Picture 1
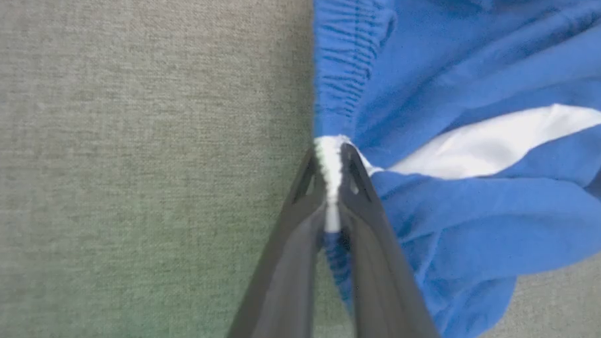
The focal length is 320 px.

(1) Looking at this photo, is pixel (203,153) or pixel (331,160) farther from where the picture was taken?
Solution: The farther one is pixel (203,153).
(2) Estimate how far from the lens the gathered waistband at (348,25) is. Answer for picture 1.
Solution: Its depth is about 8.8 centimeters.
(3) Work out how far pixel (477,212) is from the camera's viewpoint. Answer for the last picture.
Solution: Approximately 9.4 centimeters.
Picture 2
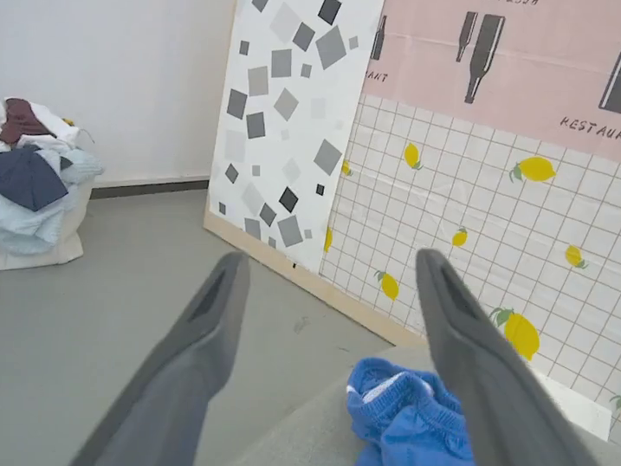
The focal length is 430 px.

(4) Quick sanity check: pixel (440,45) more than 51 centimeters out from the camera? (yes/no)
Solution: yes
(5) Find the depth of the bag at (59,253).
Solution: About 123.9 centimeters.
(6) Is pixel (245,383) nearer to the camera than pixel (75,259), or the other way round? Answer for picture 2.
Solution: Pretty sure it's pixel (245,383).
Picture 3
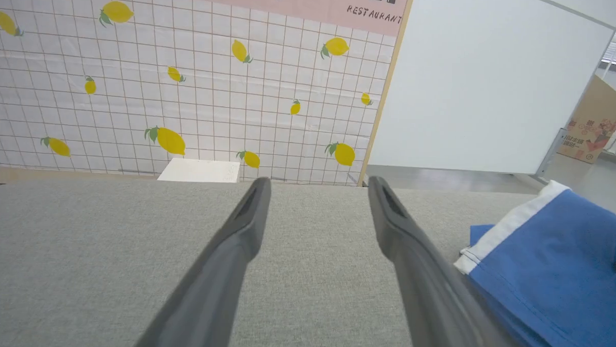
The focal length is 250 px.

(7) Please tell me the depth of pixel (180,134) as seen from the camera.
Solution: Somewhere near 79.1 centimeters.
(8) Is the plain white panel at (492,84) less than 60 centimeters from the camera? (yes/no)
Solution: no
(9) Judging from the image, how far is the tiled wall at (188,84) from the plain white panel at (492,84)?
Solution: 120.0 centimeters
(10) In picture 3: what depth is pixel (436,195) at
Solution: Roughly 43.5 centimeters from the viewpoint.
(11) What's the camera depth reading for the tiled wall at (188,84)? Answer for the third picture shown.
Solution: The camera is 71.9 centimeters from the tiled wall at (188,84).
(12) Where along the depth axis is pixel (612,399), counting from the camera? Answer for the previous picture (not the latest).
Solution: It's roughly 84.5 centimeters from the lens.
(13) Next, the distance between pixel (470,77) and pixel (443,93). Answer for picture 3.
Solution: About 12.8 centimeters.
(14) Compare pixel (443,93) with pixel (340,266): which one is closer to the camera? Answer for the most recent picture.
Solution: Pixel (340,266).
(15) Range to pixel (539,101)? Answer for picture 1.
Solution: It's 10.7 centimeters away.
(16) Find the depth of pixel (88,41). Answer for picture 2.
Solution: I'd say 147.3 centimeters.
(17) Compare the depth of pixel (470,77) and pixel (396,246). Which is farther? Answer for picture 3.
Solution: Pixel (470,77).
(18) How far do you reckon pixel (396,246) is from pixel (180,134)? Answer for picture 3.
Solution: 85.2 centimeters or so.
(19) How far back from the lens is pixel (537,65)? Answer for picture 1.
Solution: 10.3 centimeters from the camera.
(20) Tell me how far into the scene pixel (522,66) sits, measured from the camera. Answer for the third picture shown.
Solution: Around 101.0 centimeters.
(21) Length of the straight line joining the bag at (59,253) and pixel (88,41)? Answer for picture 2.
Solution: Estimated: 77.3 centimeters.
